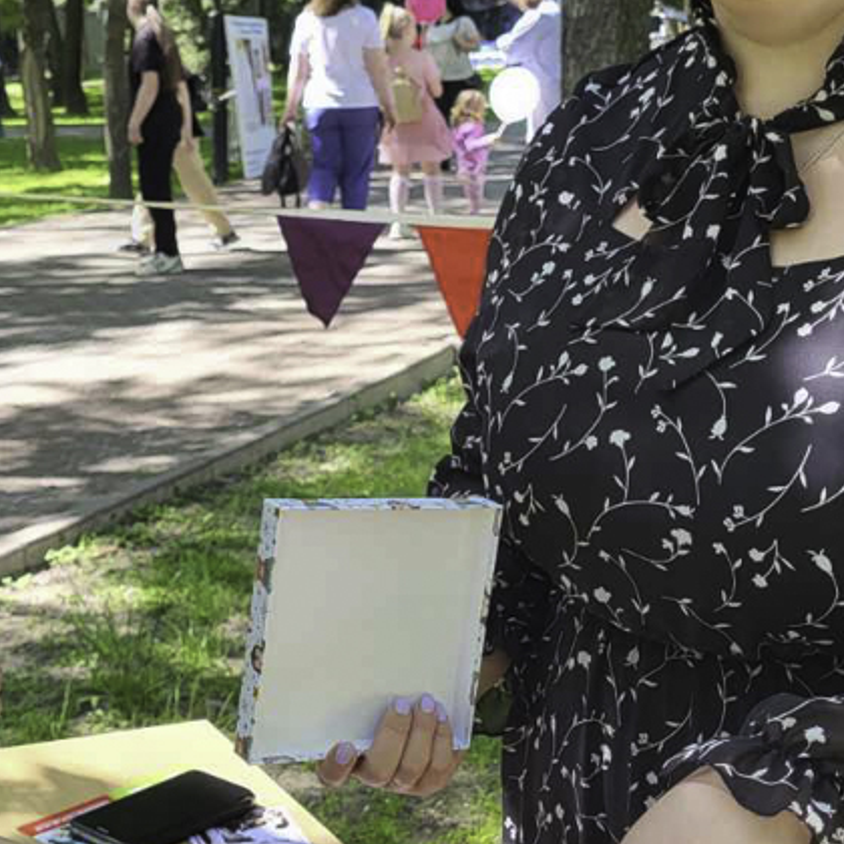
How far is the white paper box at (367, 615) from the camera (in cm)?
199.7
